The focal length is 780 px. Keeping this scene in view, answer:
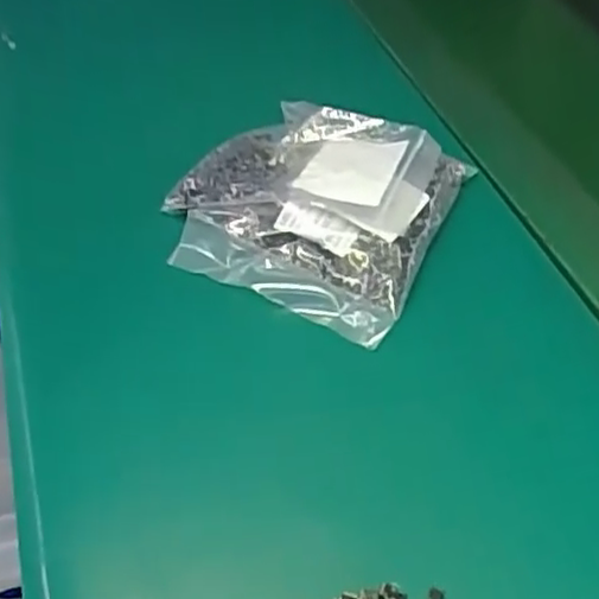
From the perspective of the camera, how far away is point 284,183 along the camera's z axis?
444 millimetres

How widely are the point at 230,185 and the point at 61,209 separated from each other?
60.7 cm

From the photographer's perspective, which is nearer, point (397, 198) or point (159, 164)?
point (397, 198)

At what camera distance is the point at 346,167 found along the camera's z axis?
0.439m

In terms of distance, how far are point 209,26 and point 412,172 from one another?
0.799 feet

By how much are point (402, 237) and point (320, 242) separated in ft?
0.146

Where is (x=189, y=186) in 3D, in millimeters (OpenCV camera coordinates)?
(-64, -66, 458)

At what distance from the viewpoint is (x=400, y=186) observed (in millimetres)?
437

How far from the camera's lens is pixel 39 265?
1057 mm

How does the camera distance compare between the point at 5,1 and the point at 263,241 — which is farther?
the point at 5,1

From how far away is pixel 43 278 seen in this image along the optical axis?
105.7 centimetres

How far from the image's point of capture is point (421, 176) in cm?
45.0

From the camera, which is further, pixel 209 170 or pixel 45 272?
pixel 45 272

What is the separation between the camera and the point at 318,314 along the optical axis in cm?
41.2

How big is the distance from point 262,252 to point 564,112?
0.700 meters

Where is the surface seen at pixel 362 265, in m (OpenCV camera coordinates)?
(0.034, -0.019, 0.422)

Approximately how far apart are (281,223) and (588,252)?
0.561 ft

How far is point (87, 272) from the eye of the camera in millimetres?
1045

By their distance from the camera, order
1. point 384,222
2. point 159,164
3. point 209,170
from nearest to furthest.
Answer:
point 384,222 < point 209,170 < point 159,164

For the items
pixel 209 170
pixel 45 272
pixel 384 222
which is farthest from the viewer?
pixel 45 272

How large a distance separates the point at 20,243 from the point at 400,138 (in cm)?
74.9

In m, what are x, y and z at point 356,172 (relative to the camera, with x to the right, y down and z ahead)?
(0.032, -0.071, 0.435)

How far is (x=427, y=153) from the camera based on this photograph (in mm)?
464
